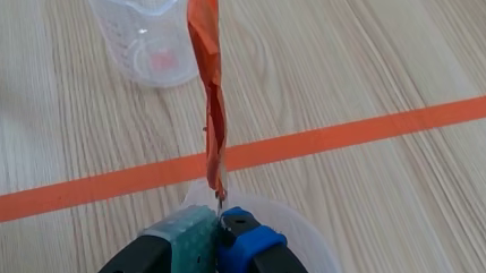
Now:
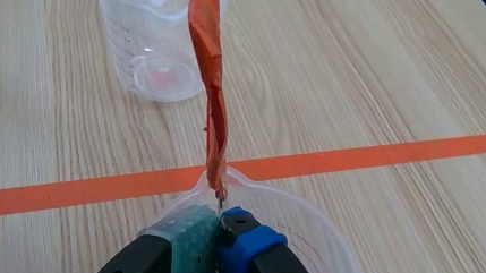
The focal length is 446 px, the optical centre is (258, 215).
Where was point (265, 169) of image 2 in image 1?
[268, 151]
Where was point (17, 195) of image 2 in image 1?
[31, 197]
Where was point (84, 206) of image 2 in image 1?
[93, 204]
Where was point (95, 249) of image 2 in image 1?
[106, 247]
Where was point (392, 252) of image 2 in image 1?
[397, 230]
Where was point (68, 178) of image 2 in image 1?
[77, 176]
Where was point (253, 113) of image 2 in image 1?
[254, 90]
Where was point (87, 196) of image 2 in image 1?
[96, 193]
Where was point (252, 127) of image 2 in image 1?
[253, 105]
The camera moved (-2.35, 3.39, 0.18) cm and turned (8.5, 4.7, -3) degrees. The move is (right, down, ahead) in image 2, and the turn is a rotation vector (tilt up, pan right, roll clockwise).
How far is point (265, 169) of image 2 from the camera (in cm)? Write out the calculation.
In image 1: (268, 151)
Lens distortion: small
Without the rotation = (268, 151) rotated by (-8.5, -4.7, 3) degrees = (233, 217)
Parallax in y = 217 − 169 = 48 px
Pixels from centre = 217 − 215 = 2 px
Depth = (focal length × move down − pixels from centre × move ahead) ÷ parallax = (446 × 3.39 − 2 × 0.18) ÷ 48 = (1511.94 − 0.36) ÷ 48 = 1511.58 ÷ 48 = 31.5 cm
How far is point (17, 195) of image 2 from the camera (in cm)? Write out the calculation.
In image 1: (31, 197)
Lens distortion: small
Without the rotation = (31, 197) rotated by (-8.5, -4.7, 3) degrees = (-18, 251)
Parallax in y = 251 − 195 = 56 px
Pixels from centre = 251 − 215 = 36 px
Depth = (focal length × move down − pixels from centre × move ahead) ÷ parallax = (446 × 3.39 − 36 × 0.18) ÷ 56 = (1511.94 − 6.48) ÷ 56 = 1505.46 ÷ 56 = 26.9 cm
